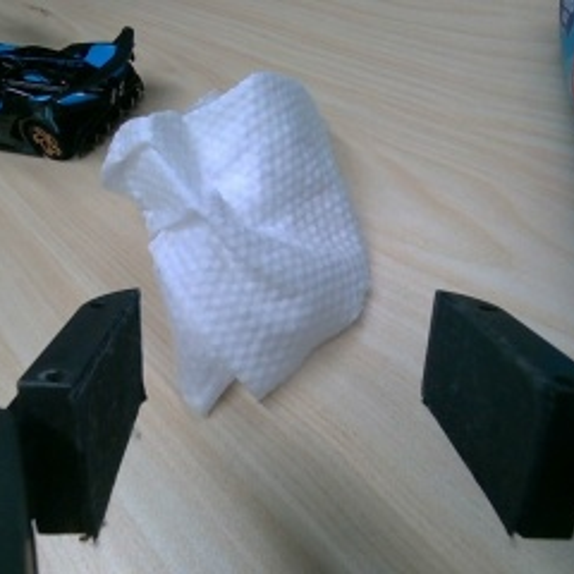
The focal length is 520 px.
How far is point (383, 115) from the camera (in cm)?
22.0
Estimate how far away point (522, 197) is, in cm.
17.5
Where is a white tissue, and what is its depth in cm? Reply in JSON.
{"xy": [226, 166], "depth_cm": 16.3}
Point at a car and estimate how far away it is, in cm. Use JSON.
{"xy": [39, 101], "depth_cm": 24.0}
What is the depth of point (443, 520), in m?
0.119
